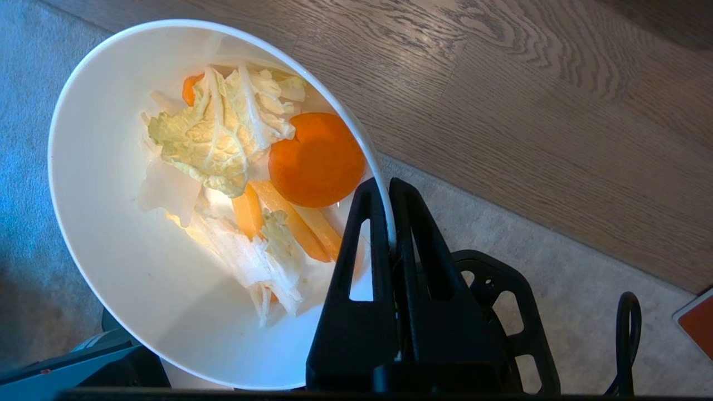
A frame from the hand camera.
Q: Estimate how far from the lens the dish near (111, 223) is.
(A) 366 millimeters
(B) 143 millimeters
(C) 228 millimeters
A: (B)
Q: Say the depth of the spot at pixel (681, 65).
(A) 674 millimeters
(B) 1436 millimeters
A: (A)
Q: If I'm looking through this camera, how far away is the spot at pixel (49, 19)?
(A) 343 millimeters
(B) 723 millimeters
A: (B)
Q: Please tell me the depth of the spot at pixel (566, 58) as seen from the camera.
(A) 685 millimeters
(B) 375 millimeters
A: (A)
